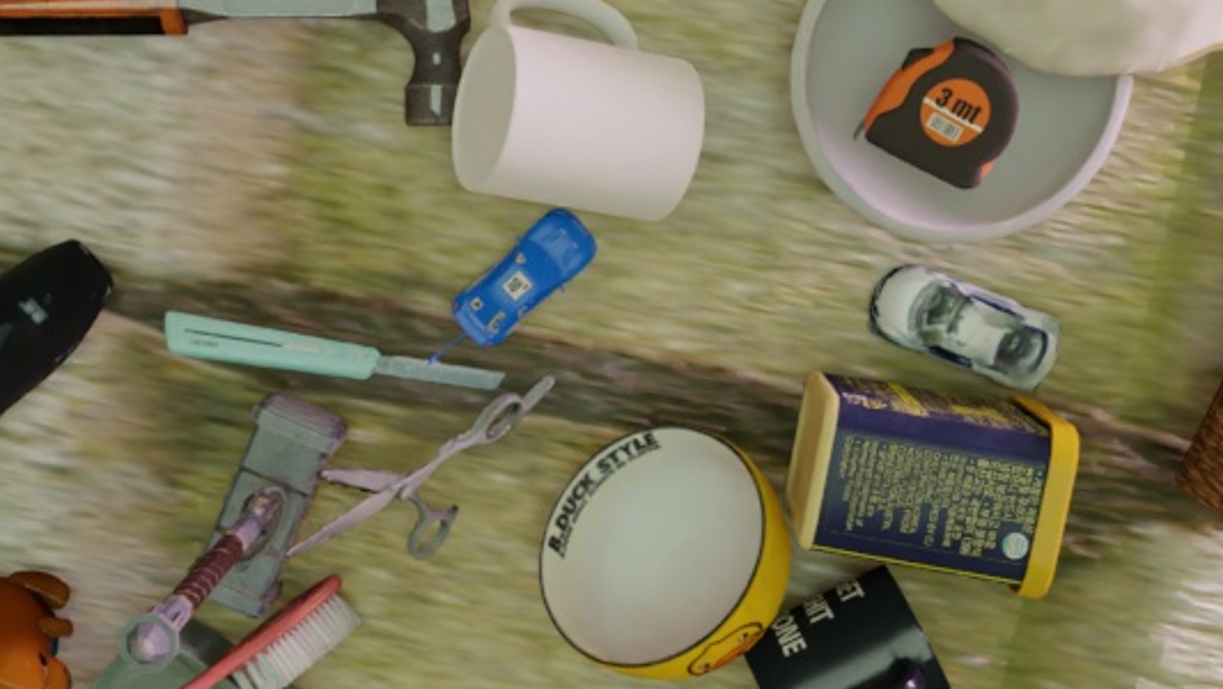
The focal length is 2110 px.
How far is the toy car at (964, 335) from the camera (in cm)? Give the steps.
Opposite edges: (871, 292), (1055, 361)
Actual size parallel to the image plane ≈ 9.1 cm
Size in the image = √((1055 - 871)² + (361 - 292)²) = 197 px
Distance from the camera = focal length × actual size / size in the image = 2110 × 9.1 / 197 = 97.5 cm
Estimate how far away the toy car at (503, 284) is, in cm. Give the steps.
Opposite edges: (430, 360), (582, 223)
Actual size parallel to the image plane ≈ 9.4 cm
Size in the image = √((582 - 430)² + (360 - 223)²) = 205 px
Distance from the camera = focal length × actual size / size in the image = 2110 × 9.4 / 205 = 96.8 cm
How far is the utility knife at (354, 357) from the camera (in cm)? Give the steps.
Opposite edges: (164, 329), (495, 389)
Actual size parallel to the image plane ≈ 16.1 cm
Size in the image = √((495 - 164)² + (389 - 329)²) = 336 px
Distance from the camera = focal length × actual size / size in the image = 2110 × 16.1 / 336 = 101.1 cm
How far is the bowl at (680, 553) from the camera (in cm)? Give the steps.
Opposite edges: (538, 554), (792, 554)
Actual size parallel to the image plane ≈ 11.8 cm
Size in the image = 792 - 538 = 254 px
Distance from the camera = focal length × actual size / size in the image = 2110 × 11.8 / 254 = 98.0 cm
